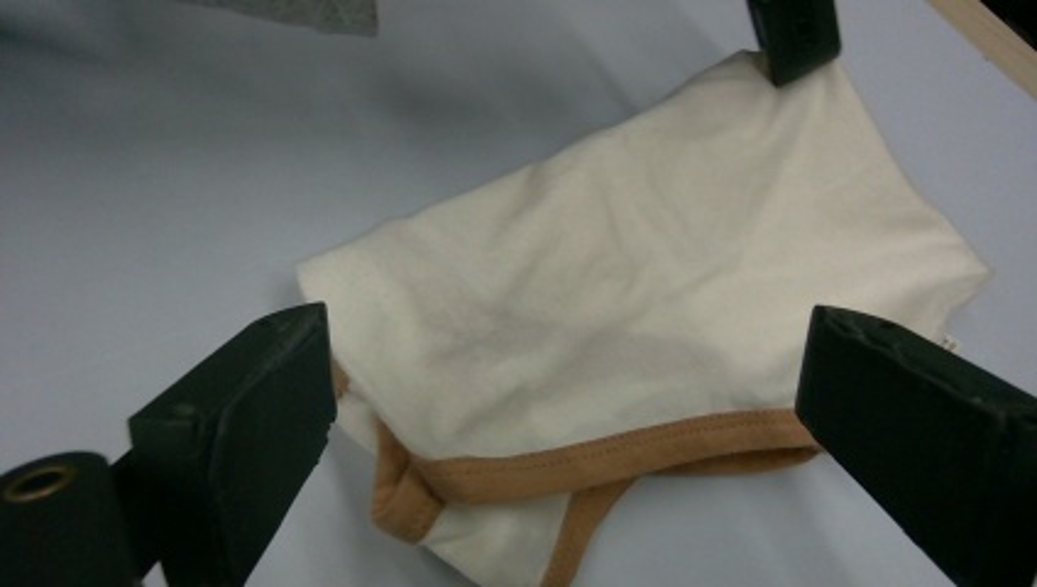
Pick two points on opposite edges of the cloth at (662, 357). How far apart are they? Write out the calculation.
True size ~ 12.2 cm
Edge pixels: (565, 153), (718, 473)
Apparent size = sqrt((718 - 565)**2 + (473 - 153)**2) = 355 px
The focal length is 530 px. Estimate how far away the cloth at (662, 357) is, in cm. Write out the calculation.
Distance from the camera = focal length * true size / apparent size = 530 * 12.2 / 355 = 18.2 cm
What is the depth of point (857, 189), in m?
0.20
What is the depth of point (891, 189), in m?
0.21
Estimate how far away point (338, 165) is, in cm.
19.9
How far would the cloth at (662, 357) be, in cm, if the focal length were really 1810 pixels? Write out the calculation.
Distance from the camera = focal length * true size / apparent size = 1810 * 12.2 / 355 = 62.2 cm
